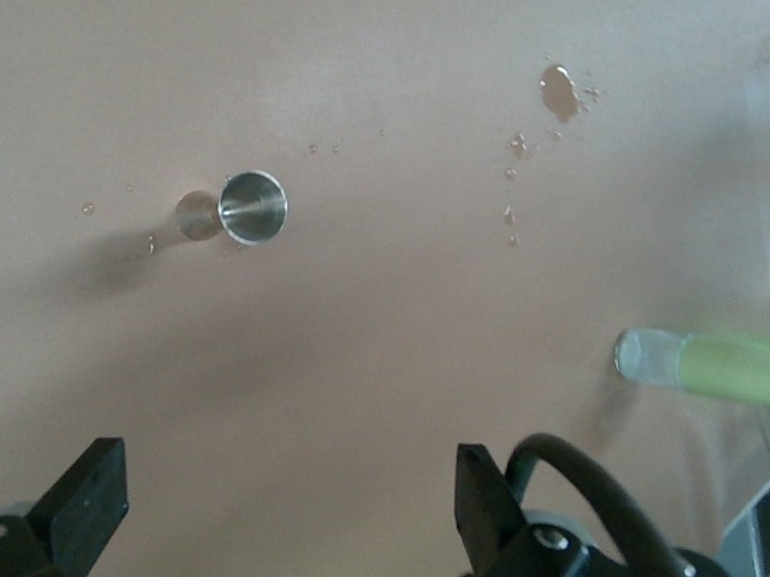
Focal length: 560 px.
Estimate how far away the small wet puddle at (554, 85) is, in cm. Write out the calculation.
Actual size ≈ 7.0 cm
Edge pixels: (546, 68), (570, 117)
Size in the image = √((570 - 546)² + (117 - 68)²) = 55 px
Distance = focal length × actual size / size in the image = 560 × 7.0 / 55 = 71.3 cm
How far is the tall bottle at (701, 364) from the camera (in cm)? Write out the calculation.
Actual size ≈ 7.4 cm
Edge pixels: (697, 393), (706, 334)
Size in the image = √((706 - 697)² + (393 - 334)²) = 60 px
Distance = focal length × actual size / size in the image = 560 × 7.4 / 60 = 69.1 cm
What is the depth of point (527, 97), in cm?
66.0
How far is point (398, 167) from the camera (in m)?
0.569
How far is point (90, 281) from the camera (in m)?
0.427
